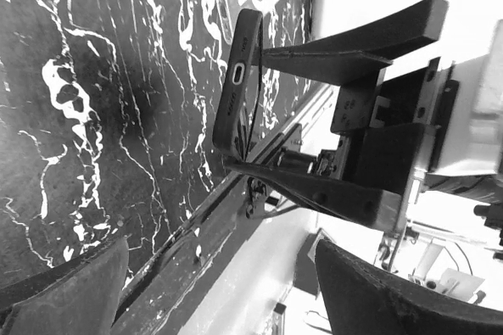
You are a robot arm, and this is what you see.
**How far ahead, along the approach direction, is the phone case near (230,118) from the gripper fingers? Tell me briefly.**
About 0.059 metres along the axis.

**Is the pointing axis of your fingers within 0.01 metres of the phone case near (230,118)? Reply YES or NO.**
NO

